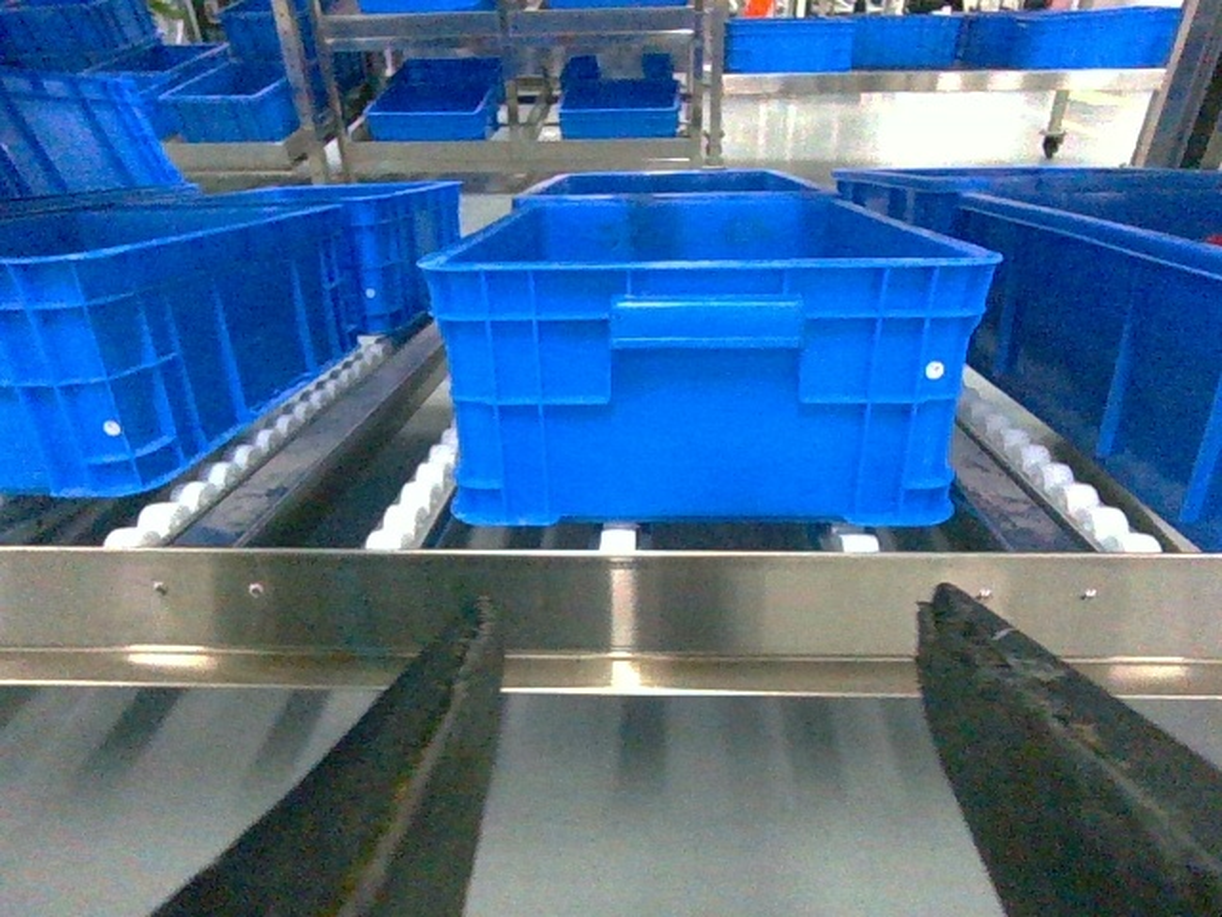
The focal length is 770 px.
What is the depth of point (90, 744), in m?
0.778
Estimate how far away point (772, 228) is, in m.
0.807
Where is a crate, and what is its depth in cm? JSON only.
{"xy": [680, 358], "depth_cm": 42.7}
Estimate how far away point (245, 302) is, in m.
0.647
